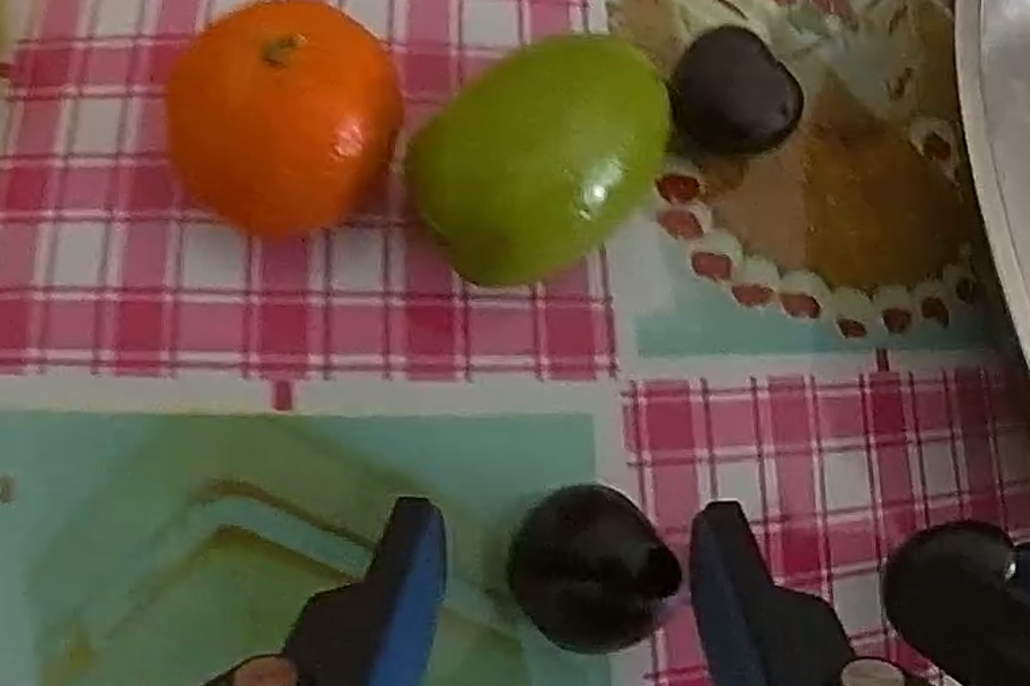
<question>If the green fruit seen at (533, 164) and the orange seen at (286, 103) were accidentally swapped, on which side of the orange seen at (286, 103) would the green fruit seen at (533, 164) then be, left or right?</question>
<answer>left</answer>
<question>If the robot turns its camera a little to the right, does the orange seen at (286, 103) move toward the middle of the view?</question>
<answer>no</answer>
